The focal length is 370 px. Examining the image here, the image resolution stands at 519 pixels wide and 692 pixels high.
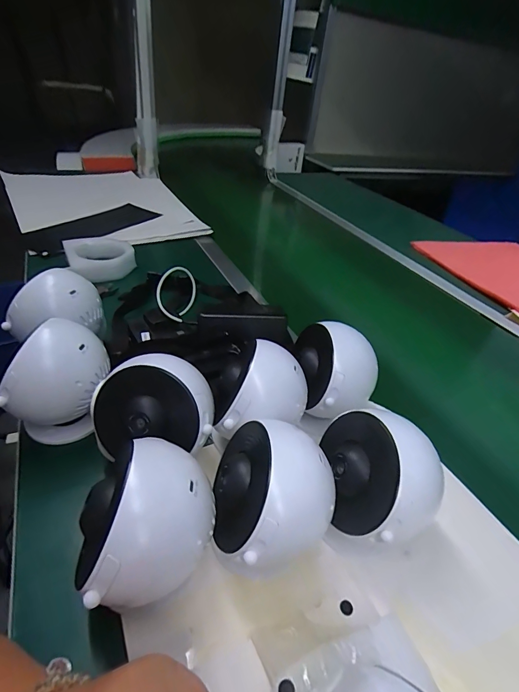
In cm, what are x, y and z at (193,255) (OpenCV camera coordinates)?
(-14.0, -19.2, 78.7)

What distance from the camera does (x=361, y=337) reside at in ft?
1.31

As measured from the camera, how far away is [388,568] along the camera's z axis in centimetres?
32.4

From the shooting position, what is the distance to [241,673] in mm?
260

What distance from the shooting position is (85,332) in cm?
37.5

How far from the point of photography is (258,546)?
0.807 ft

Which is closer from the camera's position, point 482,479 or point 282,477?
point 282,477

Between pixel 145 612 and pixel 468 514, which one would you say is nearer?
pixel 145 612

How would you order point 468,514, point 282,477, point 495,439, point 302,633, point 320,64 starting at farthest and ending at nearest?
1. point 320,64
2. point 495,439
3. point 468,514
4. point 302,633
5. point 282,477

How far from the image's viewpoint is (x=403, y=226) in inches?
56.57

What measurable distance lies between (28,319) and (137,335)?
0.420 ft

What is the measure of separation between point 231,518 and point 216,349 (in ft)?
0.89

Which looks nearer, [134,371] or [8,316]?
[134,371]

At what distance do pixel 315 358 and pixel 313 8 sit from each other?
2088mm

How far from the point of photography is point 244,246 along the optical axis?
1.64m

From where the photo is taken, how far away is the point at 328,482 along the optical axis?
0.27 meters

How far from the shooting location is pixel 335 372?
37.3cm

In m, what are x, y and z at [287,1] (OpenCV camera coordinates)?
(0.084, -1.017, 1.088)

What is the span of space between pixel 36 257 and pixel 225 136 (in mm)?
1732

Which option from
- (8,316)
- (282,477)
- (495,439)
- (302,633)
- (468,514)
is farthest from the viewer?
(495,439)

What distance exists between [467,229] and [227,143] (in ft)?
4.66

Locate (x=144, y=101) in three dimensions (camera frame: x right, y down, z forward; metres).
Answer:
(-0.326, -0.695, 1.046)
